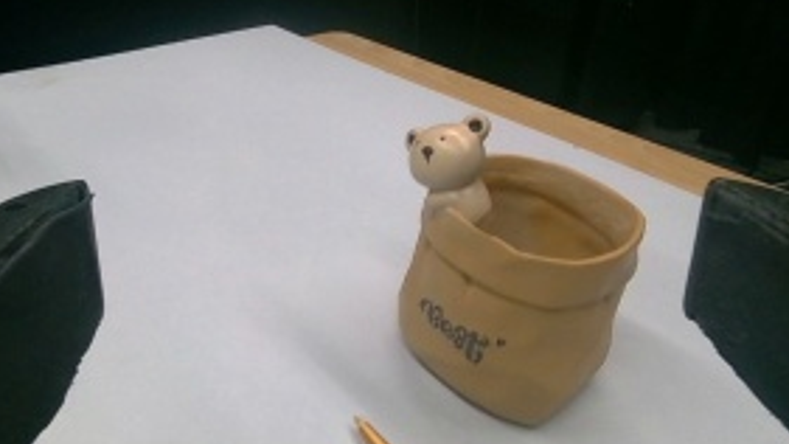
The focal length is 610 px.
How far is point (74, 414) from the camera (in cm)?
22.8
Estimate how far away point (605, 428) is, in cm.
23.0
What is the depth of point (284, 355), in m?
0.26
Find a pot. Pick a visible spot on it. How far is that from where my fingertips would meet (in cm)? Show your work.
Where the fingertips would meet: pixel (384, 195), depth: about 11.2 cm
Pot: pixel (518, 293), depth: about 20.2 cm
Forward = object depth - fingertip depth = 20.2 - 11.2 = 9.0 cm
Right of the fingertips: about 5.1 cm
Down from the fingertips: about 3.8 cm
Distance = sqrt(forward^2 + right^2 + down^2) = sqrt(9.0^2 + 5.1^2 + 3.8^2) = 11.0 cm
